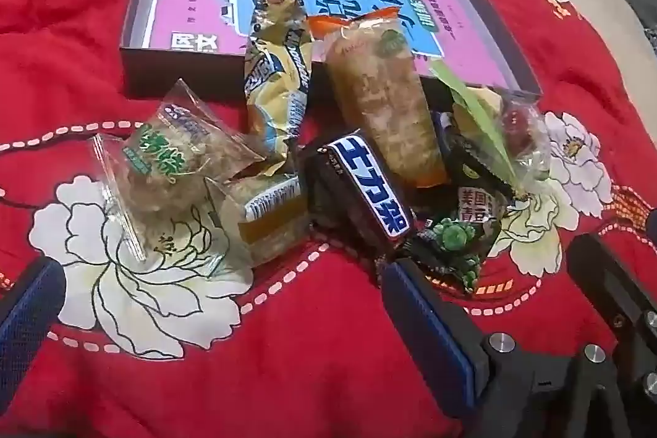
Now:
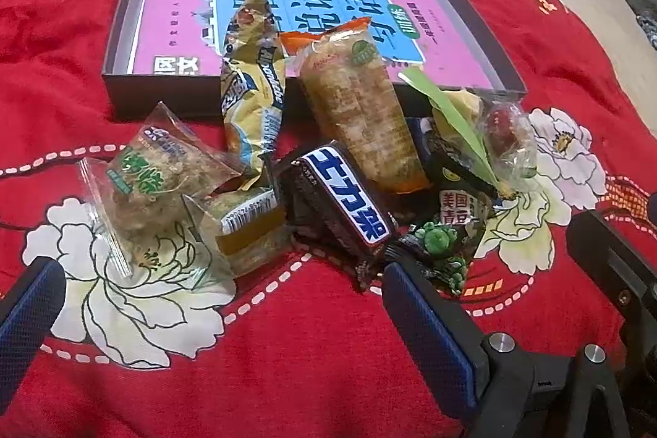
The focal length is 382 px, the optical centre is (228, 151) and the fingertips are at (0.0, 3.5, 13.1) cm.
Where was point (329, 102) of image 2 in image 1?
[355, 90]
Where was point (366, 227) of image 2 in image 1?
[388, 219]
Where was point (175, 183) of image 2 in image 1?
[197, 165]
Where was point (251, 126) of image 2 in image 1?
[276, 109]
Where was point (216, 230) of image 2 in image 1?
[239, 216]
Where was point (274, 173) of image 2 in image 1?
[297, 160]
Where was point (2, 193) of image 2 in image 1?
[9, 168]
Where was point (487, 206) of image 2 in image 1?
[504, 205]
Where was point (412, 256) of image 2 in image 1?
[429, 252]
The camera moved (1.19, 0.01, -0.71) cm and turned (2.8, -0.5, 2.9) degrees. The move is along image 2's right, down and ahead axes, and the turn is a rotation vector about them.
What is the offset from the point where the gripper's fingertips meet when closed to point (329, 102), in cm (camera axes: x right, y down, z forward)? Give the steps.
Match in image 1: (355, 90)
Lens distortion: too large to triangulate
Depth ~ 19.0 cm
Right of the camera ~ 5.2 cm
Down from the camera ~ -2.5 cm
From the fingertips = (right, down, depth) - fingertips = (5.2, -2.5, 19.0) - (0.0, 3.5, 13.1) = (5.2, -6.0, 5.9) cm
Between the fingers? no
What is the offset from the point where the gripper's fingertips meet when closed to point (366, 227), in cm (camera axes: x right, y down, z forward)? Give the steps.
Match in image 1: (388, 219)
Lens distortion: too large to triangulate
Depth ~ 16.7 cm
Right of the camera ~ 6.4 cm
Down from the camera ~ 3.5 cm
From the fingertips = (right, down, depth) - fingertips = (6.4, 3.5, 16.7) - (0.0, 3.5, 13.1) = (6.4, 0.0, 3.6) cm
Between the fingers? no
